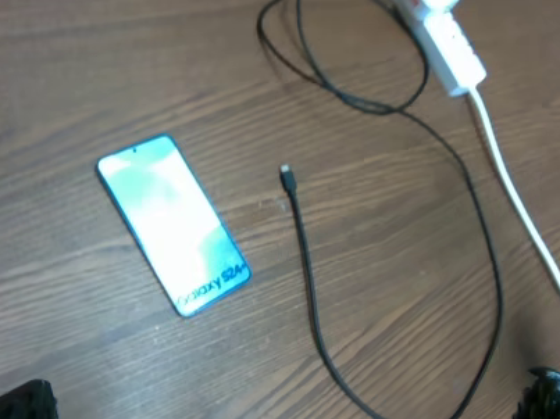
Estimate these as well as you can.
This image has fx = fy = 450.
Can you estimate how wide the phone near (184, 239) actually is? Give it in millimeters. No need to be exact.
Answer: 73 mm.
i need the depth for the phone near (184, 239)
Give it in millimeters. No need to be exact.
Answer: 398 mm.
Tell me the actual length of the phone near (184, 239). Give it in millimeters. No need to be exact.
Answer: 156 mm.
